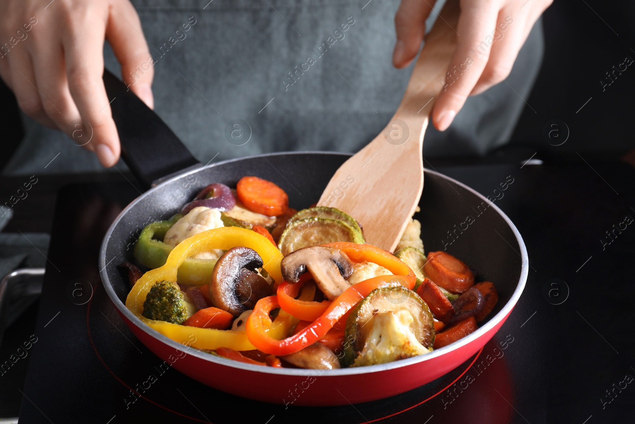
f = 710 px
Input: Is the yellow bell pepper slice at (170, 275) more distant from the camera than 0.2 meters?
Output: yes
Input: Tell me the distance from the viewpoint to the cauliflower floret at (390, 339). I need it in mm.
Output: 332 millimeters
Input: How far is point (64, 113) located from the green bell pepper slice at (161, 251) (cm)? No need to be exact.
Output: 16 centimeters
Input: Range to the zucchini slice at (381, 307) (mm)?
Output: 349 millimeters
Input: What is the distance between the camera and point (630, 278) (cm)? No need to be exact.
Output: 45 centimeters
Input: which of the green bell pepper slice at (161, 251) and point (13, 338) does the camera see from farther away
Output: point (13, 338)
